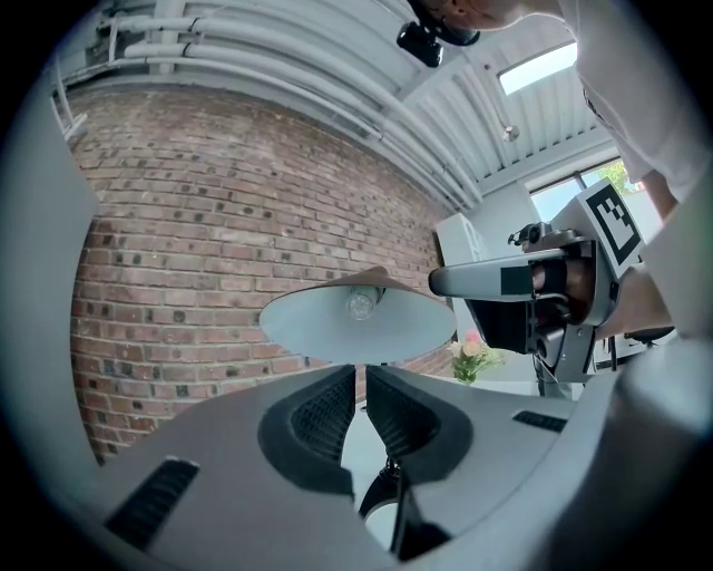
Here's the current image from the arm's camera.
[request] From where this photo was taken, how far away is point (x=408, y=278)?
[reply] 1102 mm.
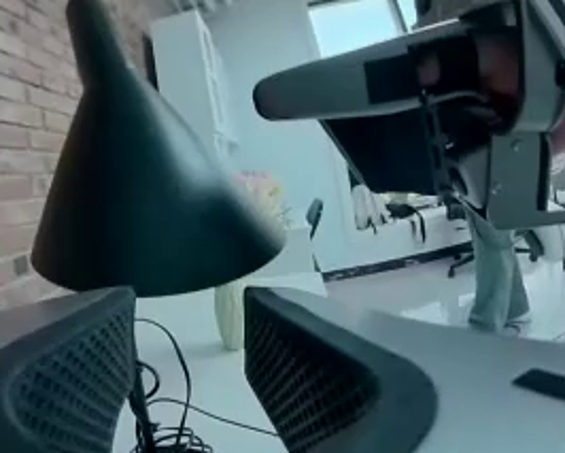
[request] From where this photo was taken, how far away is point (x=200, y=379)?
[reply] 498 mm.
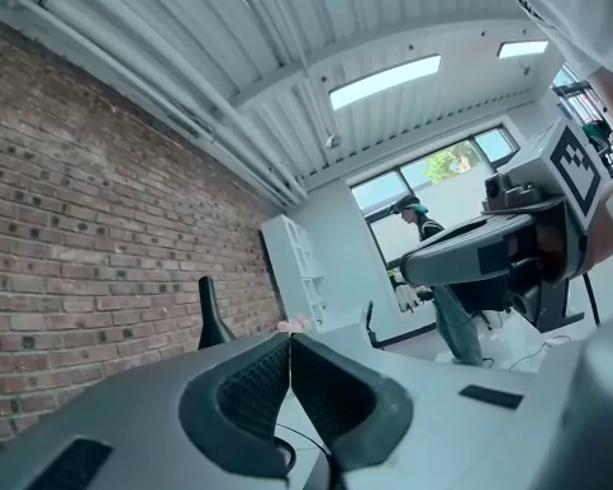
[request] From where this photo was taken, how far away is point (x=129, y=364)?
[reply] 461 mm.
